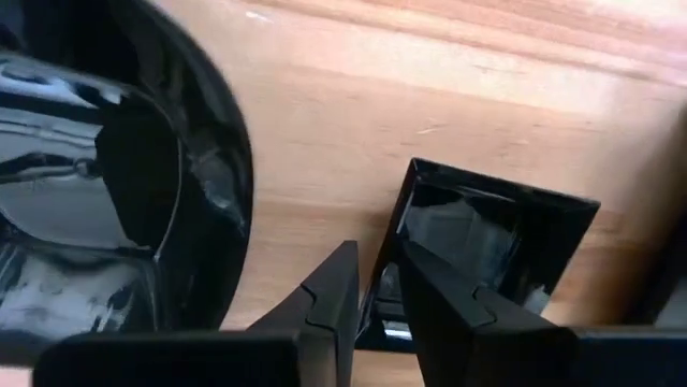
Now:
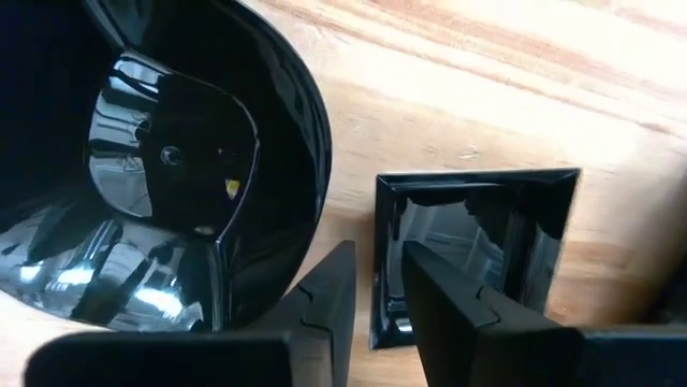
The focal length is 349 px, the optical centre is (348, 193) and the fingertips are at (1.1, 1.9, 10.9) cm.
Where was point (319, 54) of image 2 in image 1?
[235, 31]
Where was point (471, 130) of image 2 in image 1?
[428, 101]
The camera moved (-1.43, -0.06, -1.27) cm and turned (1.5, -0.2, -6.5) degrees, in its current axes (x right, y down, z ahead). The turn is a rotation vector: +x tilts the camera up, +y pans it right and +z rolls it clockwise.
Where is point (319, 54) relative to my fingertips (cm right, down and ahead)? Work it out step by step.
Same point in image 1: (235, 31)
Lens distortion: small
Without the rotation = (235, 31) rotated by (-1.5, 0.2, 6.5) degrees = (256, 31)
Parallax in x = 256 - 319 = -63 px
Pixels from centre = 256 - 348 = -92 px
Depth = (focal length * move right - pixels from centre * move ahead) / parallax = (349 * (-1.43) - (-92) * (-1.27)) / (-63) = (-499.07 - 116.84) / (-63) = -615.91 / (-63) = 9.8 cm
Right of the camera = (x - centre x) * depth / focal length = (319 - 348) * 9.8 / 349 = -0.8 cm
Down from the camera = (y - centre y) * depth / focal length = (54 - 193) * 9.8 / 349 = -3.9 cm
From the fingertips = (right, down, depth) - fingertips = (-0.8, -3.9, 9.8) - (1.1, 1.9, 10.9) = (-1.9, -5.8, -1.1) cm
Between the fingers? no
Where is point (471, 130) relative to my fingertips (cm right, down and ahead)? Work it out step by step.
Same point in image 1: (428, 101)
Lens distortion: small
Without the rotation = (428, 101) rotated by (-1.5, 0.2, 6.5) degrees = (438, 120)
Parallax in x = 438 - 471 = -33 px
Pixels from centre = 438 - 348 = 90 px
Depth = (focal length * move right - pixels from centre * move ahead) / parallax = (349 * (-1.43) - 90 * (-1.27)) / (-33) = (-499.07 - (-114.3)) / (-33) = -384.77 / (-33) = 11.7 cm
Right of the camera = (x - centre x) * depth / focal length = (471 - 348) * 11.7 / 349 = 4.1 cm
Down from the camera = (y - centre y) * depth / focal length = (130 - 193) * 11.7 / 349 = -2.1 cm
From the fingertips = (right, down, depth) - fingertips = (4.1, -2.1, 11.7) - (1.1, 1.9, 10.9) = (3.0, -4.0, 0.8) cm
Between the fingers? no
